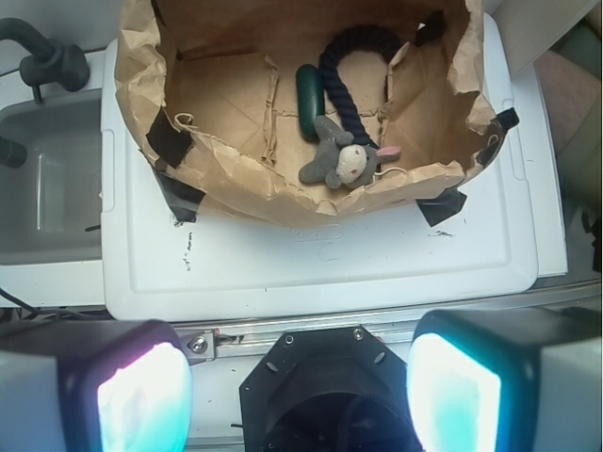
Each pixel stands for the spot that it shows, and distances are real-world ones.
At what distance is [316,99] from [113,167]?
20.2 centimetres

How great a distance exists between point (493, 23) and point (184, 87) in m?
0.324

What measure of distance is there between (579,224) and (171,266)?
15.60 inches

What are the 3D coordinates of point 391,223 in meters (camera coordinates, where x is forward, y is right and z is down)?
(0.281, 0.095, -0.006)

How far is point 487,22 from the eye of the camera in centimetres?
29.6

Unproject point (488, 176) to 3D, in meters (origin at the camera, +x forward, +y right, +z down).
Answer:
(0.283, 0.190, -0.051)

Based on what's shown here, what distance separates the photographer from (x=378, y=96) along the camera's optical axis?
0.957ft

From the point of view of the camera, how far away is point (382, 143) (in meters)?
0.277

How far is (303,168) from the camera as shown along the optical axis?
28.1 cm

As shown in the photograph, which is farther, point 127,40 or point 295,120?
point 295,120

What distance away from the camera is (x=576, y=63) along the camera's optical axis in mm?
299

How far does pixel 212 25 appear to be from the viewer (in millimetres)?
259

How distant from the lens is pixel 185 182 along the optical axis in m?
0.192

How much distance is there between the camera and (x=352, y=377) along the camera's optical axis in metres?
0.217

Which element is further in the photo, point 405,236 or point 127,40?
point 405,236

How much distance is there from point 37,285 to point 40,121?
6.74 inches

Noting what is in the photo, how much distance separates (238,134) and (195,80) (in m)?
0.070

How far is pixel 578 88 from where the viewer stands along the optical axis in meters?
0.300

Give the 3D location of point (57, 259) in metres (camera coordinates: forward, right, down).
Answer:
(0.290, -0.223, 0.028)

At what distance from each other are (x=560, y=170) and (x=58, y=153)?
505mm

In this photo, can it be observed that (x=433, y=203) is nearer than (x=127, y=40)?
No
